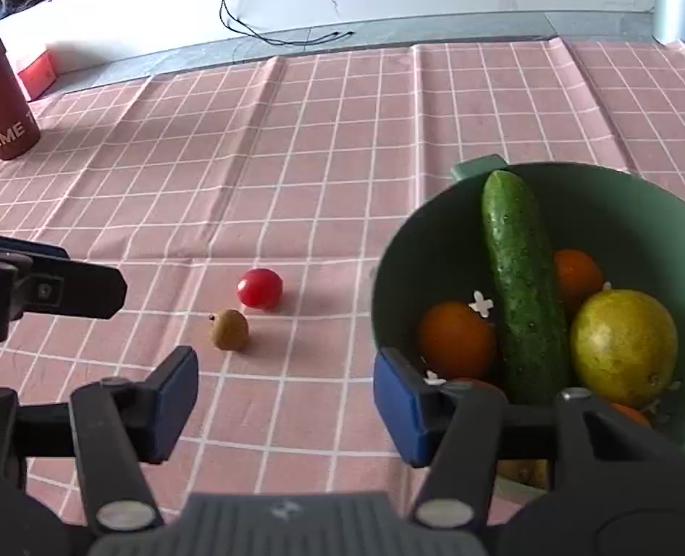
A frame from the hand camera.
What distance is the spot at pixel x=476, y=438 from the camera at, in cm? Approximately 8.4 centimetres.
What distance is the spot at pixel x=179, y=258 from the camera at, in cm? Approximately 41.6 centimetres.
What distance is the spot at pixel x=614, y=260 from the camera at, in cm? Approximately 31.0 centimetres.
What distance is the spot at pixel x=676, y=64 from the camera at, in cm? Approximately 51.1 centimetres.
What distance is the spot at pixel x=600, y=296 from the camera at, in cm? Approximately 26.5 centimetres.
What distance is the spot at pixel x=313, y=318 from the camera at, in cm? Approximately 35.8 centimetres.
